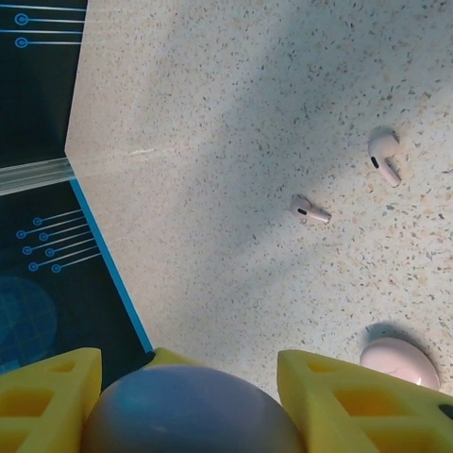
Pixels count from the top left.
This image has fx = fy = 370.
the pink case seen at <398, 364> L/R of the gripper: right
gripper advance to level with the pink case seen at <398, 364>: 10.8cm
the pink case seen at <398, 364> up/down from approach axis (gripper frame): down: 11.2cm
